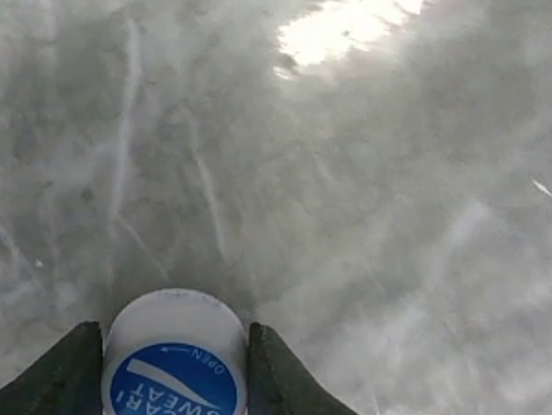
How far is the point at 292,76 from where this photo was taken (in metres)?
0.14

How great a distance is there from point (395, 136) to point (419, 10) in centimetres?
2.3

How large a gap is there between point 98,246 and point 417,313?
0.228ft

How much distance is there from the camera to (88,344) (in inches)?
5.04

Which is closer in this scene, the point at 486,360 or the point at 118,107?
the point at 118,107

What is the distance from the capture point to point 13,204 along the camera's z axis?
0.452ft

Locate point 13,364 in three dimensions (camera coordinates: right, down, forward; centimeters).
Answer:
(-5.7, 3.4, 15.1)

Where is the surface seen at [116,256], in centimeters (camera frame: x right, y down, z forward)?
(-3.3, 1.0, 14.5)

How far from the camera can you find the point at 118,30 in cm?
12.9

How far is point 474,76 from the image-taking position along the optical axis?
0.14 metres

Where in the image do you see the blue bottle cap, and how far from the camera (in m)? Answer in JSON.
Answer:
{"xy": [175, 392], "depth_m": 0.134}

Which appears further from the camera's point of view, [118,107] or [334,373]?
[334,373]

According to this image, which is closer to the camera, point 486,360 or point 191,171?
point 191,171

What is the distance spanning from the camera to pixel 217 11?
130mm

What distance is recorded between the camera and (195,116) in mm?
136

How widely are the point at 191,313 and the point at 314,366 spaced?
1.42 inches

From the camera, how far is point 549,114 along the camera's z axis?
14.6 cm
